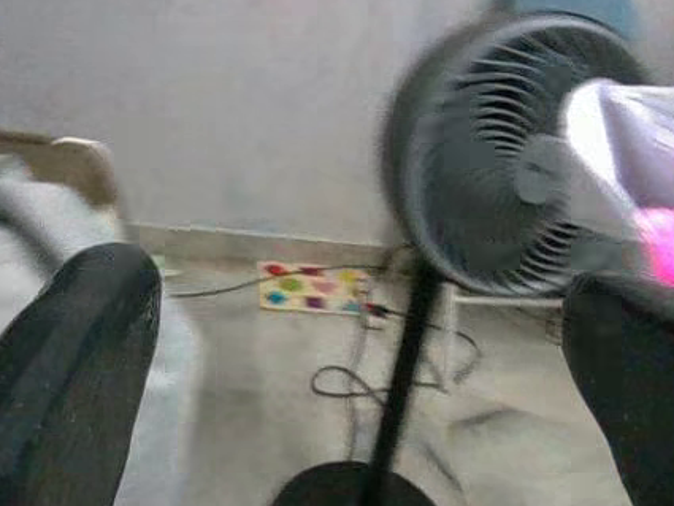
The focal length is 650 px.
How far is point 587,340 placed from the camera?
0.098 metres

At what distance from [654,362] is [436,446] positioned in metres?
1.146

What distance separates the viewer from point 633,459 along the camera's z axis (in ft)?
0.282

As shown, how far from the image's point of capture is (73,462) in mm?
68

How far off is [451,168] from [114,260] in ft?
1.596

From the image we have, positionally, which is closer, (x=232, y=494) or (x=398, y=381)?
(x=398, y=381)

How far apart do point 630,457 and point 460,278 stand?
1.679 feet

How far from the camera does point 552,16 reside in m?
0.531

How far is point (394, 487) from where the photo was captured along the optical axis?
1.041 meters

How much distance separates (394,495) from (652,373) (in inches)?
40.09

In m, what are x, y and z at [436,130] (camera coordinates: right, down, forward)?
(0.082, -0.101, 0.534)

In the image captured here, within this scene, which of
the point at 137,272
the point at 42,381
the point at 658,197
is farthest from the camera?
the point at 658,197

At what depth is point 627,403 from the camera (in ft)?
0.286

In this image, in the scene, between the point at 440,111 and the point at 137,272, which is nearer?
the point at 137,272

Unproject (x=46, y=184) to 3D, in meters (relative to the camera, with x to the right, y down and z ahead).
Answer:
(-0.137, -0.032, 0.301)

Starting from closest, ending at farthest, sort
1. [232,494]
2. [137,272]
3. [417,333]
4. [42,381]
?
[42,381] < [137,272] < [417,333] < [232,494]

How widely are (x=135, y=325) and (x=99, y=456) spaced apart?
0.062 ft

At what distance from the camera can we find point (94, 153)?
0.383 metres

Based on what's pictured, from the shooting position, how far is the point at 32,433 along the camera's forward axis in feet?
0.193

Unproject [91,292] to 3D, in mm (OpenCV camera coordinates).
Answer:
(-31, 5, 80)

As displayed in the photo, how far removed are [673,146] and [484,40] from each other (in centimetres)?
37.8

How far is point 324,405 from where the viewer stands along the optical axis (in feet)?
3.941

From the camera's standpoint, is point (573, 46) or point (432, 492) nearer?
point (573, 46)
